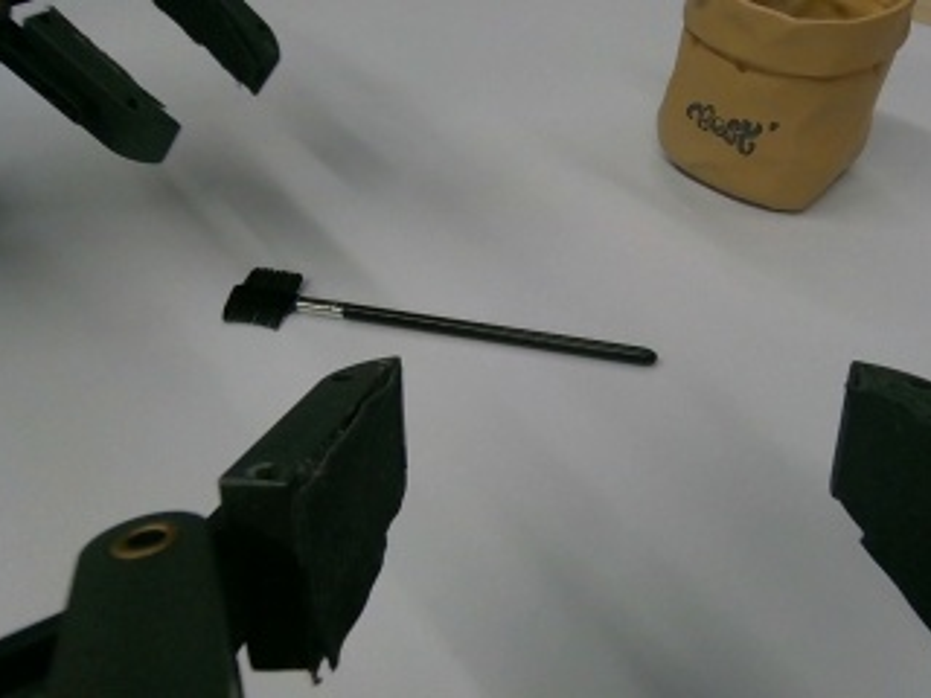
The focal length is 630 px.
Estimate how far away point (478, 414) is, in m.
0.201
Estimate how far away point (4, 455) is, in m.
0.206
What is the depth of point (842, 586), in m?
0.160
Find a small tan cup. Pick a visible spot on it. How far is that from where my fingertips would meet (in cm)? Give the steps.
Where the fingertips would meet: at (607, 397), depth ≈ 11.2 cm
Small tan cup: at (784, 62), depth ≈ 20.9 cm
Forward = object depth - fingertip depth = 20.9 - 11.2 = 9.7 cm
Right of the fingertips ≈ 6.7 cm
Down from the fingertips ≈ -10.4 cm
Straight-line distance = sqrt(forward^2 + right^2 + down^2) = sqrt(9.7^2 + 6.7^2 + (-10.4)^2) = 15.7 cm
